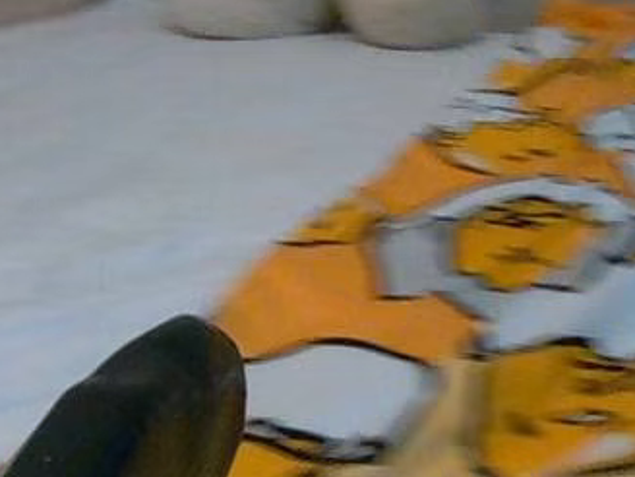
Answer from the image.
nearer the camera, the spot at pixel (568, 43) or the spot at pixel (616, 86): spot at pixel (616, 86)
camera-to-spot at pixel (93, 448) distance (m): 0.070
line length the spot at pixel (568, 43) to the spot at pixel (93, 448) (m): 1.029
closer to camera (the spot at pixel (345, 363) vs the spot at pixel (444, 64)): spot at pixel (345, 363)
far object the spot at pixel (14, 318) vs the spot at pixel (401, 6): spot at pixel (401, 6)
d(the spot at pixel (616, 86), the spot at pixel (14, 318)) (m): 0.653
